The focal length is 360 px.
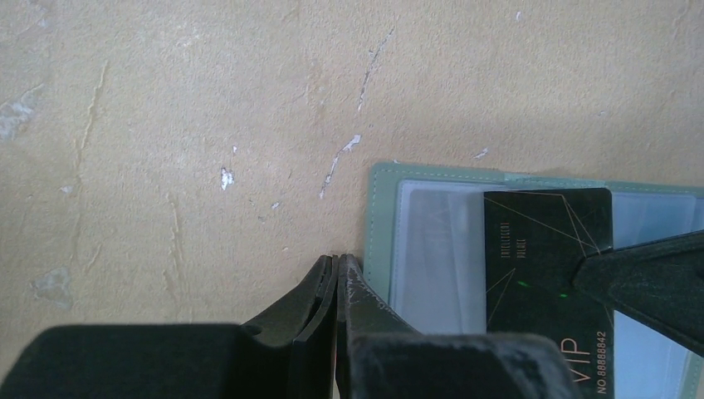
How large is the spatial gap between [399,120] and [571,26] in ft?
0.273

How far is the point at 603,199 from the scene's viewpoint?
13.7 cm

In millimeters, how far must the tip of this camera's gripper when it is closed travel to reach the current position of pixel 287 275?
23

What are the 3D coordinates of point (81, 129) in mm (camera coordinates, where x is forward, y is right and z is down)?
(142, -111, -30)

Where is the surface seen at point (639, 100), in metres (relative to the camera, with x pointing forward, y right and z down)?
(0.154, 0.123, -0.045)

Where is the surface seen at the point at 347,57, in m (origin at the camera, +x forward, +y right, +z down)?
(0.145, -0.004, -0.059)

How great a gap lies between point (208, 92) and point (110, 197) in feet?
0.193

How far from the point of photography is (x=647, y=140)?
15.6 centimetres

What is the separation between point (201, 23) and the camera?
0.463 feet

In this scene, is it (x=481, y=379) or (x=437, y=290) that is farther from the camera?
(x=437, y=290)

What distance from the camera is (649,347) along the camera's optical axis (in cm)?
15.9

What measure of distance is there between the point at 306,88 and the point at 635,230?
0.507ft

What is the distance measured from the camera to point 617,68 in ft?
0.499

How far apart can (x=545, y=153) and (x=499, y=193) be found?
2.9 cm

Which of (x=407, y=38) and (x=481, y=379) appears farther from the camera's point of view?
(x=407, y=38)

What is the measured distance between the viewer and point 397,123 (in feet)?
0.489

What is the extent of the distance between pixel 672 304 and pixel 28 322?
0.804 feet

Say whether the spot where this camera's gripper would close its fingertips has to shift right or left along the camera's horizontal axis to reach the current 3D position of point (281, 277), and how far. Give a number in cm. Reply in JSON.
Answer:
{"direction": "left", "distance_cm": 2.4}

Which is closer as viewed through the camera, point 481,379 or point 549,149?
point 481,379

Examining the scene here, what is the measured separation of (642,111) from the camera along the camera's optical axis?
0.507 feet

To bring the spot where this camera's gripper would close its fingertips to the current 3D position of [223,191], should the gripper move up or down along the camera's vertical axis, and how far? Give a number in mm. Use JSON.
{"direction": "up", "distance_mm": 30}

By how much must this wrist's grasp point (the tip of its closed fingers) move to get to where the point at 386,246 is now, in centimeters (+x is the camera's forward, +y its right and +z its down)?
(0.4, 2.0, -0.6)

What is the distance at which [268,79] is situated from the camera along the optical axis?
0.144 metres

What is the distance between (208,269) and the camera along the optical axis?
0.492ft

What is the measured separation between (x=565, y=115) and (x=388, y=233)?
0.092m
